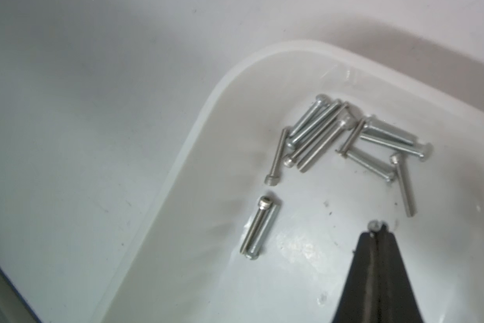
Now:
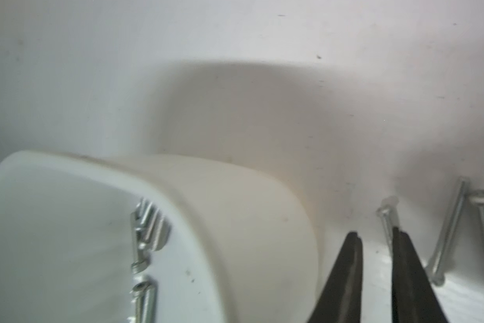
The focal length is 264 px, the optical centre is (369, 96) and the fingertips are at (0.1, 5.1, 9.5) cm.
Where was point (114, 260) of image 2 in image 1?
[253, 165]
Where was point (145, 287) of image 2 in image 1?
[271, 202]
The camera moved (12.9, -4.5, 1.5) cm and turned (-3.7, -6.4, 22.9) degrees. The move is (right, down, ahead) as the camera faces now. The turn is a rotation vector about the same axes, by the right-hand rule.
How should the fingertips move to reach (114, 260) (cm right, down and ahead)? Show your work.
In image 1: (253, 165)
Lens distortion: small
Without the rotation = (253, 165) rotated by (3.7, 6.4, -22.9) degrees = (318, 177)
Disparity in x = 318 - 114 = 204 px
Pixels from centre = 318 - 369 = -51 px
Depth = (focal length * move right - pixels from centre * move ahead) / disparity = (264 * 12.9 - (-51) * 1.5) / 204 = (3405.6 - (-76.5)) / 204 = 3482.1 / 204 = 17.1 cm
Right of the camera ~ -16.5 cm
Down from the camera ~ 9.9 cm
Offset = (right, down, depth) - fingertips = (-16.5, 9.9, 17.1) - (0.1, 5.1, 9.5) = (-16.6, 4.8, 7.6) cm
Would closing now pinch that exact spot? no
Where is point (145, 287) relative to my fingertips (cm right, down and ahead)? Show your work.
In image 1: (271, 202)
Lens distortion: small
Without the rotation = (271, 202) rotated by (3.7, 6.4, -22.9) degrees = (347, 203)
Disparity in x = 347 - 145 = 202 px
Pixels from centre = 347 - 369 = -22 px
Depth = (focal length * move right - pixels from centre * move ahead) / disparity = (264 * 12.9 - (-22) * 1.5) / 202 = (3405.6 - (-33)) / 202 = 3438.6 / 202 = 17.0 cm
Right of the camera ~ -14.4 cm
Down from the camera ~ 11.5 cm
Offset = (right, down, depth) - fingertips = (-14.4, 11.5, 17.0) - (0.1, 5.1, 9.5) = (-14.5, 6.4, 7.5) cm
Would closing now pinch that exact spot? no
